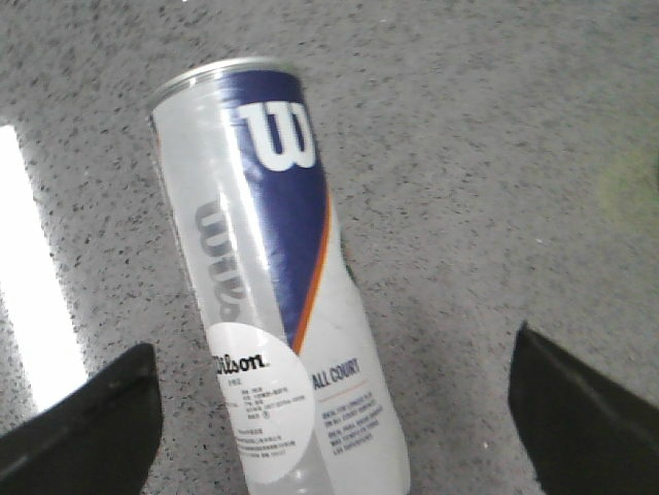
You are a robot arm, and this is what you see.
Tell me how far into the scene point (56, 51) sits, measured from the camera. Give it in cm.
26.1 centimeters
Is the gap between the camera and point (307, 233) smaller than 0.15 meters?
no
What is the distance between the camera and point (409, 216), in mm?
309 millimeters
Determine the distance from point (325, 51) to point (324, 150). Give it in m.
0.062 meters
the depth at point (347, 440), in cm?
20.6 centimeters
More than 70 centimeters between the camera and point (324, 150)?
no
